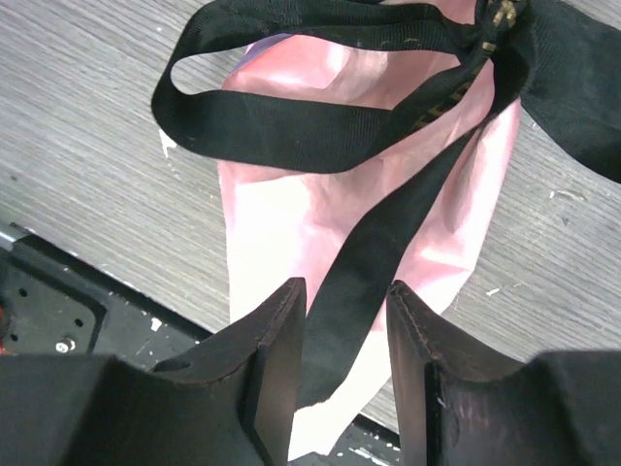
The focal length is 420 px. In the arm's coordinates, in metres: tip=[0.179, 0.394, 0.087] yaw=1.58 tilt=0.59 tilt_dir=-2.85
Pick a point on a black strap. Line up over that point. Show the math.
Black strap: at (606, 96)
Spot straight below the gripper: (346, 282)
Gap right in the picture ≈ 0.077 m
Gap up in the picture ≈ 0.065 m
Picture right, in the arm's axes = (cos(yaw), sin(yaw)) = (cos(1.58), sin(1.58)) = (-0.009, 1.000)
Picture up, in the arm's axes = (-sin(yaw), cos(yaw)) = (-1.000, -0.009)
Move = gap right * picture right + gap up * picture up = 0.077 * (-0.009, 1.000) + 0.065 * (-1.000, -0.009) = (-0.066, 0.076) m
Goal = tip + move = (0.179, 0.394) + (-0.066, 0.076) = (0.113, 0.470) m
Distance to move = sqrt((-0.066)^2 + 0.076^2) = 0.101 m
Lined up before moving (within 0.02 m)? 0.101 >= 0.02, so no
